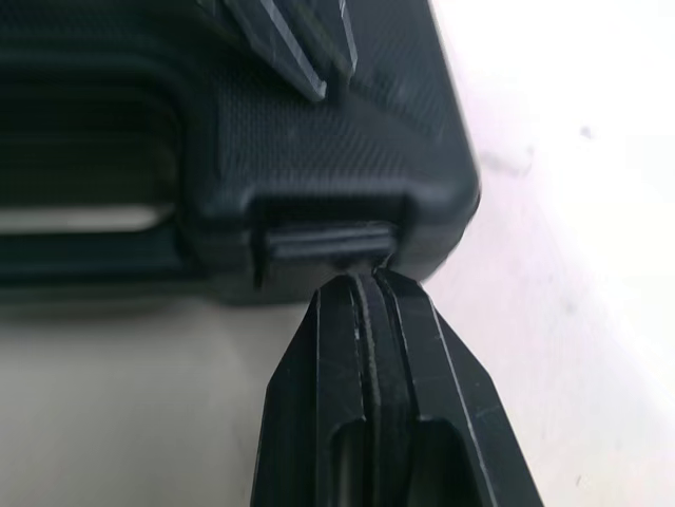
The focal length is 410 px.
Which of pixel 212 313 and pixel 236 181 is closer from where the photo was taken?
pixel 236 181

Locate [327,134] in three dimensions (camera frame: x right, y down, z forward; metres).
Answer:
(-0.002, -0.027, 0.090)

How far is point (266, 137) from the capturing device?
0.286ft

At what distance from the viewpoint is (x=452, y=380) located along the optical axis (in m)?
0.060

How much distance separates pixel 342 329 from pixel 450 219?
0.140ft

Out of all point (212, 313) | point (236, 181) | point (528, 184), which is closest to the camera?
point (236, 181)

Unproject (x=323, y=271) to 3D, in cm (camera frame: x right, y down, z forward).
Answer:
(-0.3, 0.4, 10.1)

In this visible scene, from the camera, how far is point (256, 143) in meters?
0.087

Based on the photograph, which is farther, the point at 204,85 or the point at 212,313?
the point at 212,313

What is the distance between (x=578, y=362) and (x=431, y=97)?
0.098 m

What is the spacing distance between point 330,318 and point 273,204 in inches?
1.15

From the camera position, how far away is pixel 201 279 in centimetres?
10.2

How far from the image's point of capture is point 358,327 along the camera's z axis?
0.221ft

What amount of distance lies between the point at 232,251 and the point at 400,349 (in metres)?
0.044

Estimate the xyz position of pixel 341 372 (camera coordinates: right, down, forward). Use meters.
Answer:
(0.001, 0.017, 0.060)

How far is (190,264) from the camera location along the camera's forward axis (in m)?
0.099

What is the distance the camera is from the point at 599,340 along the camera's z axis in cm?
13.8

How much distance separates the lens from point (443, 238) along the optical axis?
0.329ft

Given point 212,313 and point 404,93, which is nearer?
point 404,93

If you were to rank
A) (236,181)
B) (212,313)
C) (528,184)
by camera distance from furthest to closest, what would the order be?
(528,184)
(212,313)
(236,181)

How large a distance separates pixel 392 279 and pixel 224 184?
0.129ft

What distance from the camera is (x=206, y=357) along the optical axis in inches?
4.59

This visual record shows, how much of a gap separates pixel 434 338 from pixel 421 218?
0.035 meters
